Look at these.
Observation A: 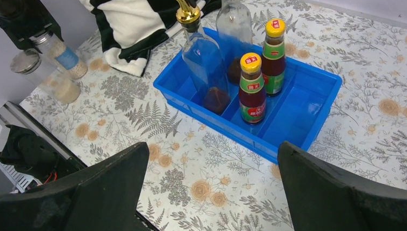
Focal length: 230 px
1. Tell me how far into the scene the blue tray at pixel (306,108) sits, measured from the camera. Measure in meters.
0.508
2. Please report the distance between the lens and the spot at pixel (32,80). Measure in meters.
0.579
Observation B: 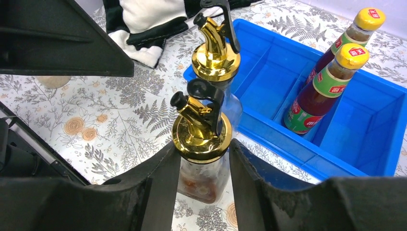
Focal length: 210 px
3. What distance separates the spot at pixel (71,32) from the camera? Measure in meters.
0.132
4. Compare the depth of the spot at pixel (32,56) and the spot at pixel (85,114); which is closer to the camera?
spot at pixel (32,56)
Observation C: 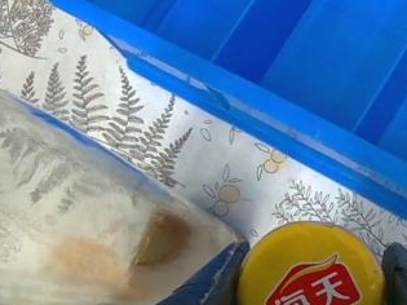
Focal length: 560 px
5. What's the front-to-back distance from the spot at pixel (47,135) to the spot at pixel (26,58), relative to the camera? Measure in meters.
0.254
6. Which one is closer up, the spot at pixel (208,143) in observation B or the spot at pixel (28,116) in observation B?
spot at pixel (208,143) in observation B
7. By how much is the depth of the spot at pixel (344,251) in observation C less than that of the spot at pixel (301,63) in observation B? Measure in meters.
0.312
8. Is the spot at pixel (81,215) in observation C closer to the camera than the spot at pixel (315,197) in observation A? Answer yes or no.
No
